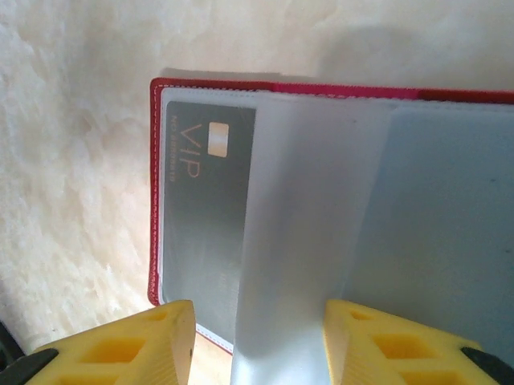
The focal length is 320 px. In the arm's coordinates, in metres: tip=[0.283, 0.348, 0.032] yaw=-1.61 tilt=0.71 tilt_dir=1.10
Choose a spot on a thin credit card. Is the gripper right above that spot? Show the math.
Thin credit card: pixel (210, 136)
Where the gripper would land: (274, 304)
Error right in the picture ≈ -0.031 m
Error up in the picture ≈ 0.053 m
Picture right, in the arm's axes = (cos(yaw), sin(yaw)) = (cos(-1.61), sin(-1.61)) = (-0.039, -0.999)
Picture up, in the arm's axes = (-sin(yaw), cos(yaw)) = (0.999, -0.039)
Move = error right × picture right + error up × picture up = -0.031 × (-0.039, -0.999) + 0.053 × (0.999, -0.039) = (0.054, 0.029) m
Target = tip + move = (0.283, 0.348) + (0.054, 0.029) = (0.337, 0.377) m
Distance to move = √(0.054² + 0.029²) = 0.061 m
Lined up (within 0.02 m)? 0.061 ≥ 0.02, so no
